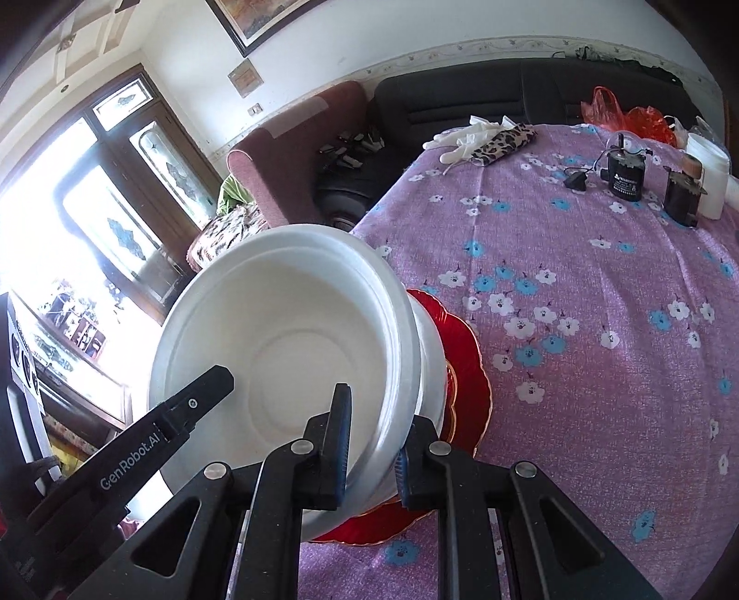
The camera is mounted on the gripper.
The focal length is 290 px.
<question>Where in the image do you see the table, and how far from the camera (in cm)?</question>
<answer>(578, 300), 20.0 cm</answer>
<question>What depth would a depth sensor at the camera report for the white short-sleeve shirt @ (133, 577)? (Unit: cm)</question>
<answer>not found</answer>
<question>Guess how far point (313, 246) is from the lens. (Unit: cm)</question>
<answer>13.7 cm</answer>
<question>Please verify whether the lens is less than 90 cm from the leopard-print pouch.</question>
<answer>yes</answer>
<question>At which pixel can you see a matte white foam bowl, and how far away, in cm?</question>
<answer>(287, 342), 16.9 cm</answer>
<question>Locate the glossy red scalloped plate and estimate the distance from the camera (cm).</question>
<answer>(467, 369), 17.4 cm</answer>
